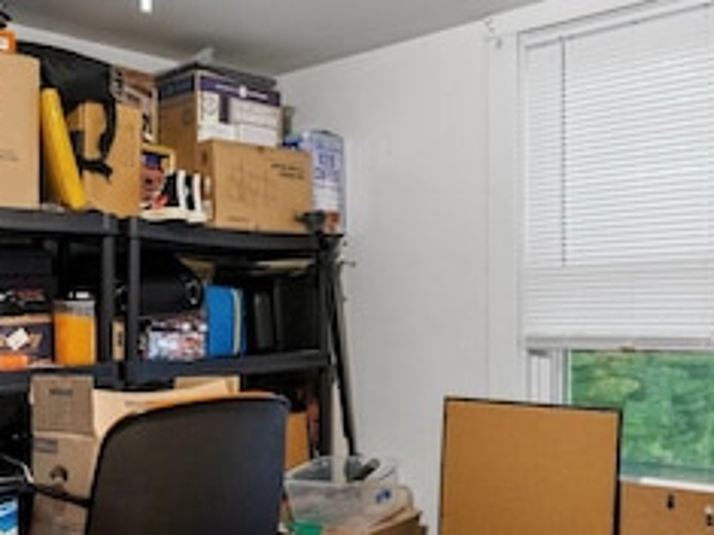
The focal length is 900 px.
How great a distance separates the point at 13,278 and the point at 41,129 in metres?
0.46

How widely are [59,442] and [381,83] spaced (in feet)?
6.35

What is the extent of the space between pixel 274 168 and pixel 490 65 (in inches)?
34.3

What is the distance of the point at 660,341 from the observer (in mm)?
2902

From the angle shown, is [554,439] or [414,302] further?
[414,302]

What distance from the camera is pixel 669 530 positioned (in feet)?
8.89

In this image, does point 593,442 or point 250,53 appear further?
point 250,53

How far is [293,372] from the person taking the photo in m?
3.60

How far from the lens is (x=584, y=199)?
3099 millimetres

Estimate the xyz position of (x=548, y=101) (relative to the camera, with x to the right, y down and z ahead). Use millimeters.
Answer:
(665, -562, 3196)

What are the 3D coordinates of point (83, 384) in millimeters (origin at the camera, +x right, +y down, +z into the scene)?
(-734, 320, 2423)

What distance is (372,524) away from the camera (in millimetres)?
3117

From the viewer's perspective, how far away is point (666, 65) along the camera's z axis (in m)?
2.93

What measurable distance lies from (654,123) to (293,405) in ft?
5.63

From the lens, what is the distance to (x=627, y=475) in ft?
9.58

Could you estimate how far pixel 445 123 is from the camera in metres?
3.46

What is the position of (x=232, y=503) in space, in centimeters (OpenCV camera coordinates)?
(-33, 62, 234)

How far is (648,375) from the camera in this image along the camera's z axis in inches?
118

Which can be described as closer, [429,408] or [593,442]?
[593,442]

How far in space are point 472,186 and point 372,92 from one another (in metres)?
0.63

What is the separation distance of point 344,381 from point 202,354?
0.66m
